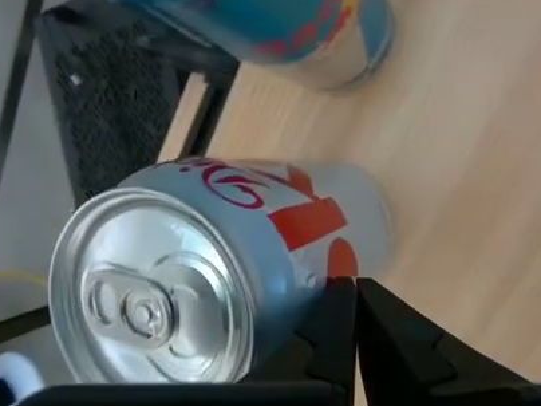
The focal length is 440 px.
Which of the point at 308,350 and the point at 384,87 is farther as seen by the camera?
the point at 384,87

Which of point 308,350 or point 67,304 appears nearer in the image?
point 308,350

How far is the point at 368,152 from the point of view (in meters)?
0.181

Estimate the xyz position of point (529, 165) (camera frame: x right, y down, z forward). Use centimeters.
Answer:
(9.7, -1.4, 15.5)

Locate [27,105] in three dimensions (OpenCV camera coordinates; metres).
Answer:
(-0.814, -0.328, 1.552)

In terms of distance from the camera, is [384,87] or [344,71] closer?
[344,71]

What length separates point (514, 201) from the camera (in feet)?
0.515

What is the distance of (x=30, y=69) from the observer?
1534 mm

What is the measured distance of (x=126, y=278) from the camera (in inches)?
4.10

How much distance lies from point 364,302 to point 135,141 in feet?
1.905

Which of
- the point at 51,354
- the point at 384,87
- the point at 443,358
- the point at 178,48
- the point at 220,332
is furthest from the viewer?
the point at 51,354

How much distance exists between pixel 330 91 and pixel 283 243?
0.343ft

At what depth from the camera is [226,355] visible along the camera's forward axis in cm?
9.7

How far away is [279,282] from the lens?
97 millimetres

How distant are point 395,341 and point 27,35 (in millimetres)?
1771

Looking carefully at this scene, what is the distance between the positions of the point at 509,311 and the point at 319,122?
0.110m

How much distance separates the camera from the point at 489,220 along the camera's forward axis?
0.161m

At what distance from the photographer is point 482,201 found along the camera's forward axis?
0.532ft

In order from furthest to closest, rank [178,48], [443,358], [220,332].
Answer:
[178,48] > [220,332] > [443,358]

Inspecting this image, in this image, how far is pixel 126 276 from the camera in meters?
0.104

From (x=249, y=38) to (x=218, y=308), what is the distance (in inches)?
2.58

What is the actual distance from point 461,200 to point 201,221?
11.3 cm

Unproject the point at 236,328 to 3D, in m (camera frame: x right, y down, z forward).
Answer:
(-0.007, 0.028, 0.095)
